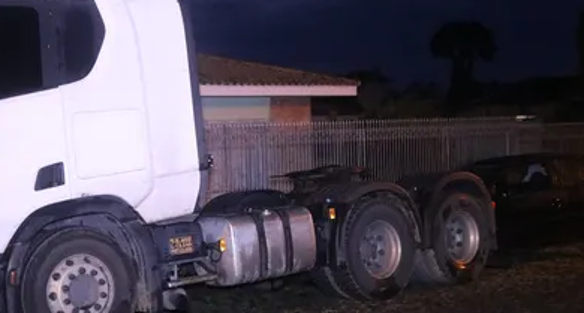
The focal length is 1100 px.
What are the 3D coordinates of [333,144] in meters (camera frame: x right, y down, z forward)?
(0.81, -0.24, 21.81)

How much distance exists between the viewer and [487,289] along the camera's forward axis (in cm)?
1362

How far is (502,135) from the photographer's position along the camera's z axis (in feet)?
84.8

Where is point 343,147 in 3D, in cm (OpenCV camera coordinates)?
(103, -18, 2203)

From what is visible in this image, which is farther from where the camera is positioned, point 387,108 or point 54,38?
point 387,108

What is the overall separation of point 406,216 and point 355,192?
0.92 m

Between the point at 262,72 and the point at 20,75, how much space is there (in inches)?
684

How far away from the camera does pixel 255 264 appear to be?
11562 millimetres

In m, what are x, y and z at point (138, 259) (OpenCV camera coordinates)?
(-1.45, 0.98, 10.36)

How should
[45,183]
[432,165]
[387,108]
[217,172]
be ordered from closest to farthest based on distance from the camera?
1. [45,183]
2. [217,172]
3. [432,165]
4. [387,108]

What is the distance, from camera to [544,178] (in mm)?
15898

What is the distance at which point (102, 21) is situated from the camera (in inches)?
404

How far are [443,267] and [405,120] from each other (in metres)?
9.96

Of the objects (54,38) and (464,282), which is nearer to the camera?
(54,38)

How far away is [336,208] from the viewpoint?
12.7m

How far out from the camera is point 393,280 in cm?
1304

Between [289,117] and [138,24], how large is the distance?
1641cm

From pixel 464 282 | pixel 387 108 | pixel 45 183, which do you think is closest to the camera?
pixel 45 183

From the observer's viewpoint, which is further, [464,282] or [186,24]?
[464,282]

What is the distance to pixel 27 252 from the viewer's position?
9655 mm

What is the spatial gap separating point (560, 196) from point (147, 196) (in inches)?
298

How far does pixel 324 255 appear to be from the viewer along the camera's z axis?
12.7 m

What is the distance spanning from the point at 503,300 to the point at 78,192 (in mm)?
5357
